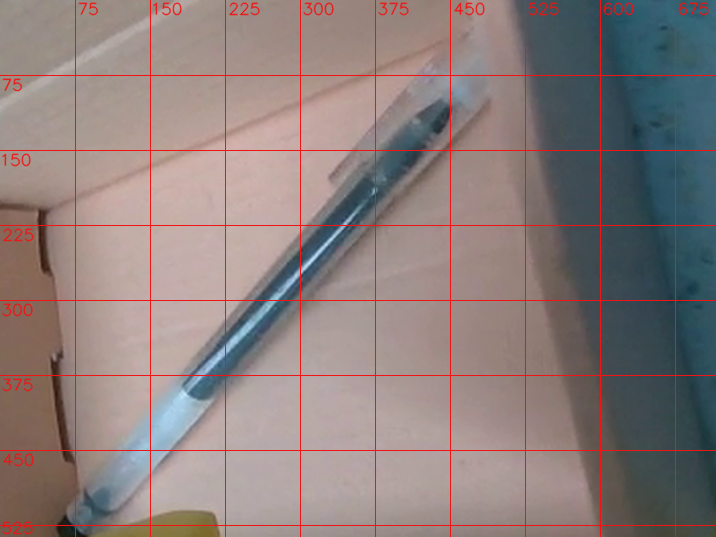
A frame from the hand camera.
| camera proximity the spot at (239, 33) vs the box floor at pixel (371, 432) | the spot at (239, 33) |
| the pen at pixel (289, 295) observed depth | 6.2 inches |
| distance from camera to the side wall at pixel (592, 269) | 3.5 inches |
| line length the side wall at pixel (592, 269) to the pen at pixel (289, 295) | 3.1 inches |
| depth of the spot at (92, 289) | 7.6 inches |
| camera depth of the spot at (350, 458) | 5.9 inches |
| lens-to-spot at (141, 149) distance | 6.8 inches |
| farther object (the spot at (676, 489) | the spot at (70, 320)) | the spot at (70, 320) |
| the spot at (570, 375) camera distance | 3.3 inches |
